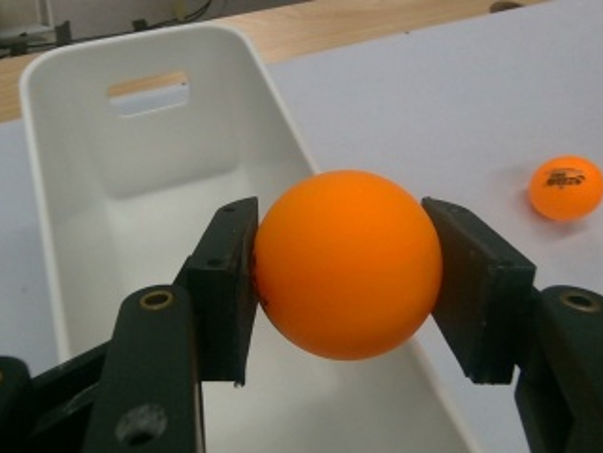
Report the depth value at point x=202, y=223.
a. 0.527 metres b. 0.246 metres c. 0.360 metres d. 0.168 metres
b. 0.246 metres
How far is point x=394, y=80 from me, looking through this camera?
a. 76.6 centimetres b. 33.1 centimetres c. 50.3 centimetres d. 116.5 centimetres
b. 33.1 centimetres
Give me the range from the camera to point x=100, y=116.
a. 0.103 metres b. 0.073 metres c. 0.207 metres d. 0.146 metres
c. 0.207 metres
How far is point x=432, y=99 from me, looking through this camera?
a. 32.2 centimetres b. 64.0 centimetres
a. 32.2 centimetres
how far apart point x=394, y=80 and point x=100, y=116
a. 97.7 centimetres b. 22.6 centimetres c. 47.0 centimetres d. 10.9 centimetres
b. 22.6 centimetres
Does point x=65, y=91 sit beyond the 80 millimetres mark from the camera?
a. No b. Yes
b. Yes
